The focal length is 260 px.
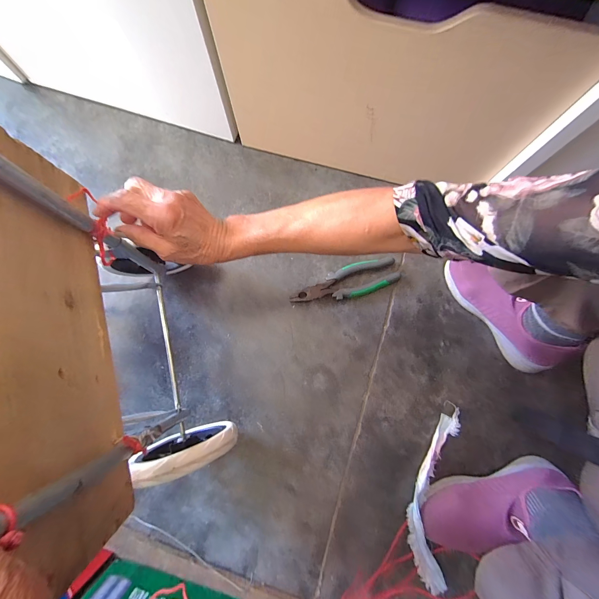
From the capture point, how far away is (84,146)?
0.560 m

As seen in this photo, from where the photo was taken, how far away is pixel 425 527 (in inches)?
15.95

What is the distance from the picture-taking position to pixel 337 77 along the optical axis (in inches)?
14.61

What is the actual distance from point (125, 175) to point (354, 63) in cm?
48.1

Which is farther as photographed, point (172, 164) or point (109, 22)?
point (172, 164)

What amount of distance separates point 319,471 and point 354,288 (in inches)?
12.68

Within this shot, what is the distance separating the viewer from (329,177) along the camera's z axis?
55.1 centimetres

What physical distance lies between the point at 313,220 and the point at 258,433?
1.208 feet

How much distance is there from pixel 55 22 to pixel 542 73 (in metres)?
0.727

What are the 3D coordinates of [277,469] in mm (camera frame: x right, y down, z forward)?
(-37, 281, 437)

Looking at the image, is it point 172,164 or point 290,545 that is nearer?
point 290,545

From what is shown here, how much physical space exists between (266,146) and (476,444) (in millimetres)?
674

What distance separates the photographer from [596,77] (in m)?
0.301

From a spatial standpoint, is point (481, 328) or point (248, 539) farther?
point (481, 328)

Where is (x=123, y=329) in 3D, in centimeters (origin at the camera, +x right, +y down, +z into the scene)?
(-32.6, 5.5, 48.7)

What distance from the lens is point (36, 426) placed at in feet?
0.606

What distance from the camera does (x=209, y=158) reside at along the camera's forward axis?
21.91 inches

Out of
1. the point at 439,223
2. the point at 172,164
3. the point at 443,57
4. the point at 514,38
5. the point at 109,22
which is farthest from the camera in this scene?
the point at 172,164

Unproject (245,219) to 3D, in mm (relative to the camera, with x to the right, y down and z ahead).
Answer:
(-62, -92, 303)

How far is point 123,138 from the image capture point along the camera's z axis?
0.564 metres

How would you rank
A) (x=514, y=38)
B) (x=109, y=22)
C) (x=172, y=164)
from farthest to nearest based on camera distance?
(x=172, y=164), (x=109, y=22), (x=514, y=38)

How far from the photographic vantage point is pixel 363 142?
17.81 inches

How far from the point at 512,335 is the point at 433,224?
330 millimetres
